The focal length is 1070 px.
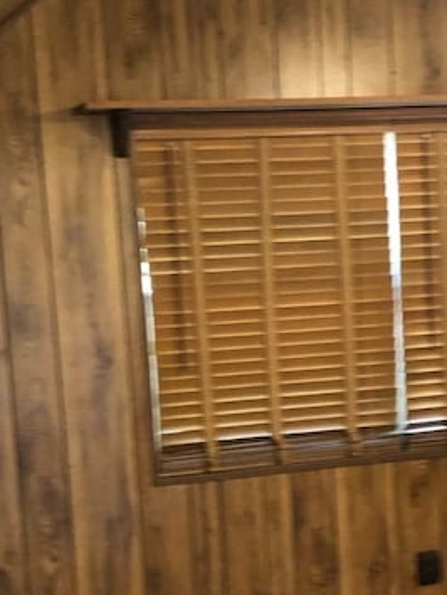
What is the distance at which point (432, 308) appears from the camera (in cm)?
372

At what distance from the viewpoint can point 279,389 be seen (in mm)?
3590

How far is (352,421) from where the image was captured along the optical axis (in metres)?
3.65

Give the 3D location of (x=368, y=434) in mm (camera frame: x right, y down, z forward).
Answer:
(507, 477, 3679)

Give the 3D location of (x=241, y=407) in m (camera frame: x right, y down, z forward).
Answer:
(0.06, 0.37, 3.57)

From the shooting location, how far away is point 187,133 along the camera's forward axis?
3.50 metres

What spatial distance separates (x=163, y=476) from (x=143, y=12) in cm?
148

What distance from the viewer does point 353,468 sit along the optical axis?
3.63 meters

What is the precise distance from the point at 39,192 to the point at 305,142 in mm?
886

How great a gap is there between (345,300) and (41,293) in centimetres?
101

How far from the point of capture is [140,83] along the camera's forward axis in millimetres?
3492

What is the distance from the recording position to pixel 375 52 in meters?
3.68

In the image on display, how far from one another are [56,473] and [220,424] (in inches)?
22.1

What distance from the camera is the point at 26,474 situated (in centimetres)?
339

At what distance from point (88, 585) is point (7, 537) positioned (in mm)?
307

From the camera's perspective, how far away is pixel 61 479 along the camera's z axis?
3420mm

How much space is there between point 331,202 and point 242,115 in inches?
16.2

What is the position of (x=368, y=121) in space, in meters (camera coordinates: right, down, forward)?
(0.49, -0.58, 3.64)
